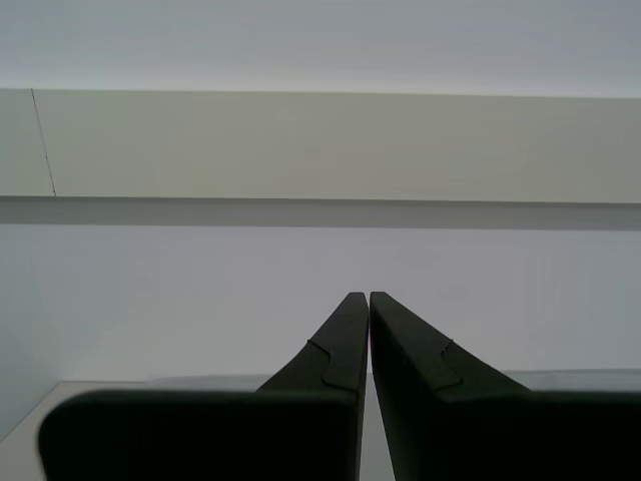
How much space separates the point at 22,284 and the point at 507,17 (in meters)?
0.657

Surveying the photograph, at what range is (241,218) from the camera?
0.492 m

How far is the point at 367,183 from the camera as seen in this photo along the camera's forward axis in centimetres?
43.1

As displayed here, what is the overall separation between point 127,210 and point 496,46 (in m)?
0.457

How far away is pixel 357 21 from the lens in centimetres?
39.9

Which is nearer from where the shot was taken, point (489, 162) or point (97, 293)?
point (489, 162)

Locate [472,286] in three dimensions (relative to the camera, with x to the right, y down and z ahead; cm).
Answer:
(19.6, 5.7, 53.5)

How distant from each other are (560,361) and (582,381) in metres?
0.050

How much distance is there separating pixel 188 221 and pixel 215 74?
179 mm

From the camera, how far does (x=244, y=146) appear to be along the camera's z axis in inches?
16.11

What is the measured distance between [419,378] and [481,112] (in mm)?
400

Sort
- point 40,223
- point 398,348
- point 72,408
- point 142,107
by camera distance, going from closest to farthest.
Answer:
point 72,408, point 398,348, point 142,107, point 40,223

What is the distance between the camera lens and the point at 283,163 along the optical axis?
41.9cm

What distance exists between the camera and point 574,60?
418mm

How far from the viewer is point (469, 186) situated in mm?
437

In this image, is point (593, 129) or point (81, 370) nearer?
point (593, 129)

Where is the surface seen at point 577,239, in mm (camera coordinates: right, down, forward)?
(330, -5, 517)

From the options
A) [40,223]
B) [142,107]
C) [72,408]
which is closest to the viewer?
[72,408]

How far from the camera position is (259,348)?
0.560 metres

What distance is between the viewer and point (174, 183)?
1.399ft

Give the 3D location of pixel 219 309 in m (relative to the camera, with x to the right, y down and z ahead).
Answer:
(-0.148, 0.089, 0.535)

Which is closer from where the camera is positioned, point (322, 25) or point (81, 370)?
point (322, 25)

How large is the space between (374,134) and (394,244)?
0.518 feet
